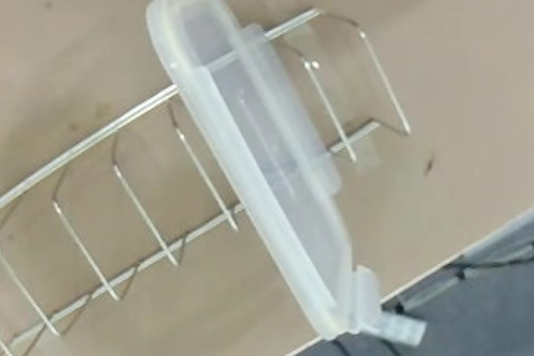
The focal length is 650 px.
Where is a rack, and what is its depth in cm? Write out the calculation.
Position in the image: (345, 85)
Endpoints: (27, 177), (100, 298)
Span in the image = √((100 − 27)² + (298 − 177)²) = 141 px
Physical span ≈ 9.6 cm
Distance from the camera = focal length × physical span / span in the image = 650 × 9.6 / 141 = 44.3 cm
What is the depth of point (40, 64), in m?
0.395
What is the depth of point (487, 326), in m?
1.488
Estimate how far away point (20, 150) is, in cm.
40.8
